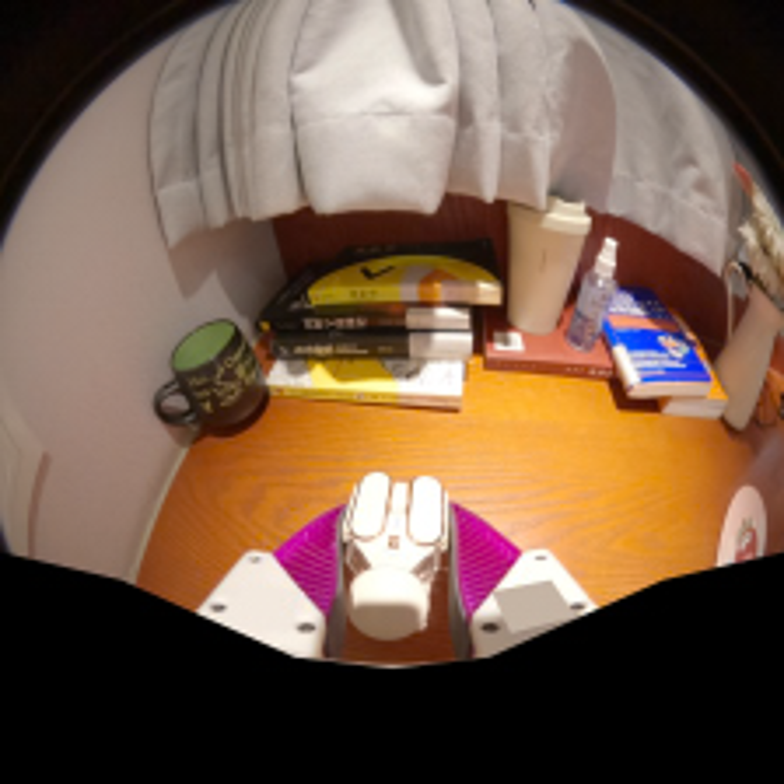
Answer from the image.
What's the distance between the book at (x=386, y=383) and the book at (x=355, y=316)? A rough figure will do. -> 3 in
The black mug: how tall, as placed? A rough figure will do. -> 4 in
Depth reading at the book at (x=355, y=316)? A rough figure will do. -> 12 in
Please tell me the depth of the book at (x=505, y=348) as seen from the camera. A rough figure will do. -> 13 in
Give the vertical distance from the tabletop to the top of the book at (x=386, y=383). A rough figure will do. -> 1 in
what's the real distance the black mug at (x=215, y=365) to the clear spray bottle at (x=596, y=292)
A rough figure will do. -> 15 in
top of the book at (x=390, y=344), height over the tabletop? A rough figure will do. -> 2 in
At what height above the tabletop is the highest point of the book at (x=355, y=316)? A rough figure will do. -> 3 in
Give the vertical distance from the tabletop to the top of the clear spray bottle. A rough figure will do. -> 5 in
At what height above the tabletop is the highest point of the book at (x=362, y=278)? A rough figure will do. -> 4 in
